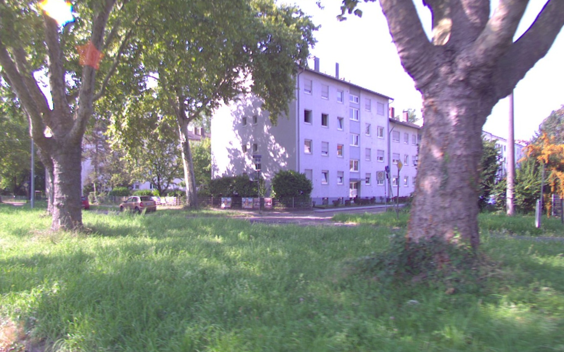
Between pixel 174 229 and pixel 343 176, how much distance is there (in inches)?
1287

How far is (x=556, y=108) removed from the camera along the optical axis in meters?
62.0

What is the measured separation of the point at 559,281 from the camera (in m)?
4.94

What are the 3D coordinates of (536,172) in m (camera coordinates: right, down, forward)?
(13.70, -0.15, 22.90)

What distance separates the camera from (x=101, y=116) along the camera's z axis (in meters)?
25.2

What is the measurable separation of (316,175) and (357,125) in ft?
31.3

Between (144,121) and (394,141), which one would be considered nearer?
(144,121)

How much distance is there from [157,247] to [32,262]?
2442 mm

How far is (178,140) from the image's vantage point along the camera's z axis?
39.3 meters

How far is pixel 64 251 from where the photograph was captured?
27.0 feet

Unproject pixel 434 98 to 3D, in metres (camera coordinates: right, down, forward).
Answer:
(1.75, -0.86, 4.86)

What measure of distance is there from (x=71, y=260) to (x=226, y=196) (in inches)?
1111

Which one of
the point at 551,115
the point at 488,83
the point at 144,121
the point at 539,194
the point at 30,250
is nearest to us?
the point at 488,83

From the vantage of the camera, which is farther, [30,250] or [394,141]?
[394,141]

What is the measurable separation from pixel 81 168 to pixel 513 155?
21.7 metres

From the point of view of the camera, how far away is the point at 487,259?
15.4ft

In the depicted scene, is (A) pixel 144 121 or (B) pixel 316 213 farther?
(A) pixel 144 121

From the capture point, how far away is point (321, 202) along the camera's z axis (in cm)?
4016

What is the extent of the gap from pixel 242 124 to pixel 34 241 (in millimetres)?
32829

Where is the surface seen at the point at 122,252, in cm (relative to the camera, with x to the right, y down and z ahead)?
(-343, 160, 856)

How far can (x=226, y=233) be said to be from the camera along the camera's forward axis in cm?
1150

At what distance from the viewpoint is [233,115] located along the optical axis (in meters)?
42.7

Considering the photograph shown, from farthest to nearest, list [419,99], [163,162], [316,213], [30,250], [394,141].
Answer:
1. [394,141]
2. [163,162]
3. [316,213]
4. [30,250]
5. [419,99]
